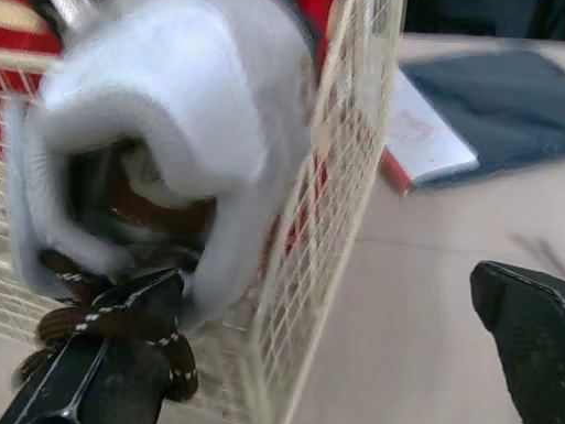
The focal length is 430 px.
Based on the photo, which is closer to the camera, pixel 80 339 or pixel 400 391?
pixel 80 339

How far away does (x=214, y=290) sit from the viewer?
9.1cm

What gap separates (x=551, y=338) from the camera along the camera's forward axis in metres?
0.07

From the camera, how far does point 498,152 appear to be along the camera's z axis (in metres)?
0.32

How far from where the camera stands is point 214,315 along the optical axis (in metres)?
0.10

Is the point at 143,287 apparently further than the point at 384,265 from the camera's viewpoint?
No

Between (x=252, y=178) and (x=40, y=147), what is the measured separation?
0.04 m

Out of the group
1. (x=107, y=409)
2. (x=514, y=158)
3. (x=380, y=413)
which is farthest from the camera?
(x=514, y=158)

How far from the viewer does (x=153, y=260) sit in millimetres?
99

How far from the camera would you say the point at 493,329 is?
0.297 ft

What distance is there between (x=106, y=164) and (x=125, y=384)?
0.145 ft

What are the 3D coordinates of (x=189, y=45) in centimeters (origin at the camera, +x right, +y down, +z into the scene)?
(-1.6, -2.8, 7.5)

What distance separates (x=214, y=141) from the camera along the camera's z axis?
7.3 centimetres

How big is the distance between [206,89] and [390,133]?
0.965 feet

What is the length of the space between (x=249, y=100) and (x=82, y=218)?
44mm

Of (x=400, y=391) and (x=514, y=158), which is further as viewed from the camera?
(x=514, y=158)

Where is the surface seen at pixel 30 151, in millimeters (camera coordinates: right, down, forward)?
(-45, -11, 78)

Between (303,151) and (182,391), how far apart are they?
0.188 ft

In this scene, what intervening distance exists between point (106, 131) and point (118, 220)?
31 mm

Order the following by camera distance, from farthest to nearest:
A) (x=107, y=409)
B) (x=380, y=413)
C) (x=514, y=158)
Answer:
(x=514, y=158) > (x=380, y=413) > (x=107, y=409)

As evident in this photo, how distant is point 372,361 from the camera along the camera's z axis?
22.2cm

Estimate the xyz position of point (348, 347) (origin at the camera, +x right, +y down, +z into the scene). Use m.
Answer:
(0.035, 0.073, 0.228)

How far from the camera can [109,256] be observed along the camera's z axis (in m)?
0.09
